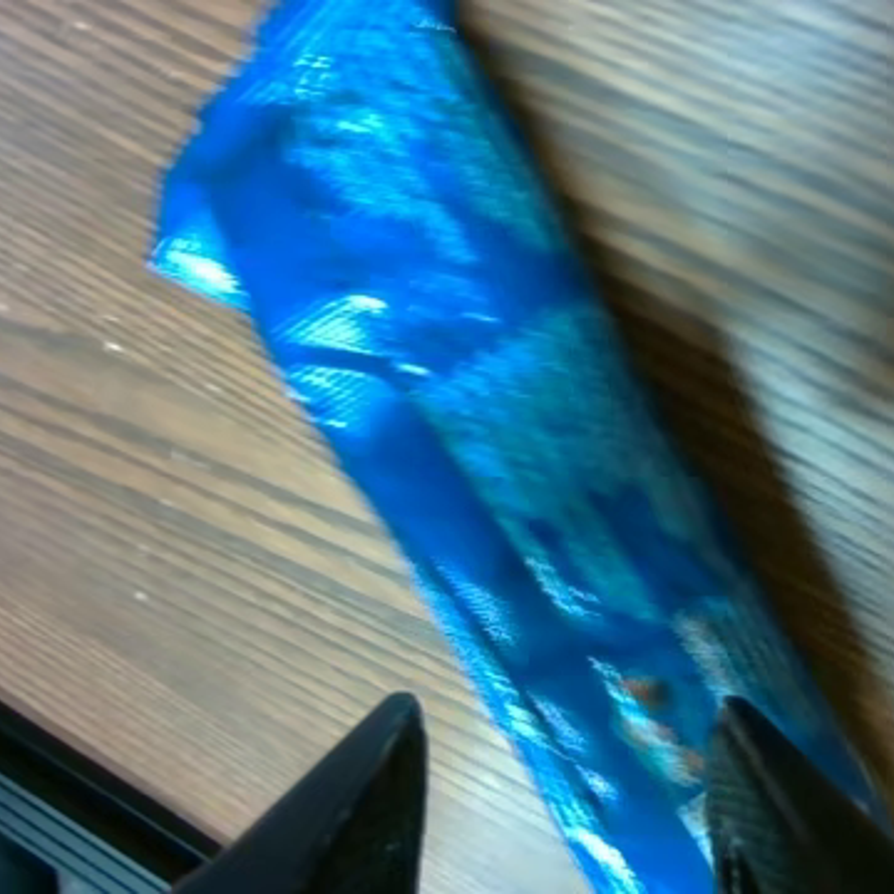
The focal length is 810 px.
- What distance is the blue packet near (361, 222) from the robot's fingertips? Use a full sentence.
- The distance from the fingertips to the blue packet near (361, 222) is 7.0 centimeters.
